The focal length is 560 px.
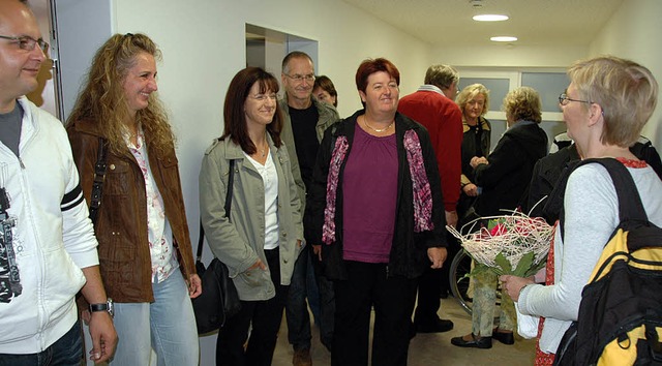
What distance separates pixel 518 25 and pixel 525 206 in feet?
10.2

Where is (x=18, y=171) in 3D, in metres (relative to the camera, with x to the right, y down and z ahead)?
(-0.76, -0.03, 1.36)

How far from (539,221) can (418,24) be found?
14.2ft

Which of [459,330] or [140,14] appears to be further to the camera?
[459,330]

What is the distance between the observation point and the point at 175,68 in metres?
2.38

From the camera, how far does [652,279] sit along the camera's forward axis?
3.83 ft

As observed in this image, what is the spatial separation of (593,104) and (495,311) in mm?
2874

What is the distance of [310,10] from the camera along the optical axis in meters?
3.70

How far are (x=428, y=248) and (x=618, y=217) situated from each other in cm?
133

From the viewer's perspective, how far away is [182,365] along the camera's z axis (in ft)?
6.66

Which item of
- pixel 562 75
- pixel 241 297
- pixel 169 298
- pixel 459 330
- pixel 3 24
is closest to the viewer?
pixel 3 24

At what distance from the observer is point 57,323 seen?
1.46 meters

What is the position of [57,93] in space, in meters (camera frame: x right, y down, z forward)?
(-1.05, -0.34, 2.15)

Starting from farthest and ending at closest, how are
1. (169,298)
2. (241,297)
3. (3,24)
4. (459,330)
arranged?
(459,330), (241,297), (169,298), (3,24)

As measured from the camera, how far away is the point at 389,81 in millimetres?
2504

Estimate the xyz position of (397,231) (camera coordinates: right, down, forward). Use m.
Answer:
(0.30, 0.21, 2.47)

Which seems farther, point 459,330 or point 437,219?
point 459,330

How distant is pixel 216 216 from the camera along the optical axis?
2.27 m

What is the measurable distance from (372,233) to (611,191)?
1.31 meters

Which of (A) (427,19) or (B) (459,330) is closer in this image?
(B) (459,330)

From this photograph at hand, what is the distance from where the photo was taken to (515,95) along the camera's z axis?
3.57m

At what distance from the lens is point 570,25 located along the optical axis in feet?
18.5

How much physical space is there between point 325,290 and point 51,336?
1946mm
